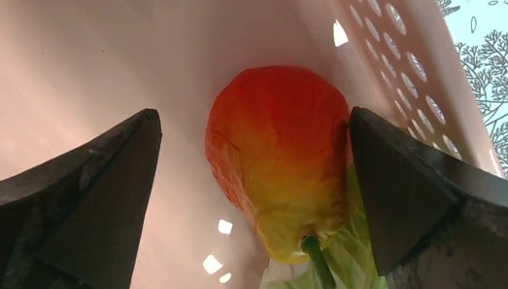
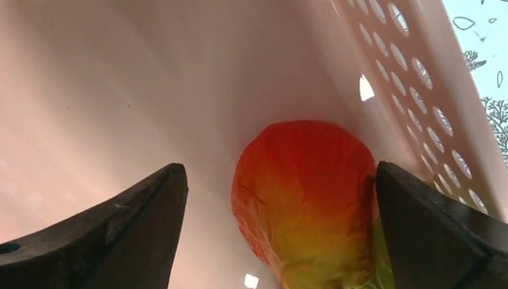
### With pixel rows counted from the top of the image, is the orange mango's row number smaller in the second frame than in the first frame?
no

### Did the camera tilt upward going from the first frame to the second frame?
yes

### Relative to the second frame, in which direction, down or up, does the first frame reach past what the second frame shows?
down

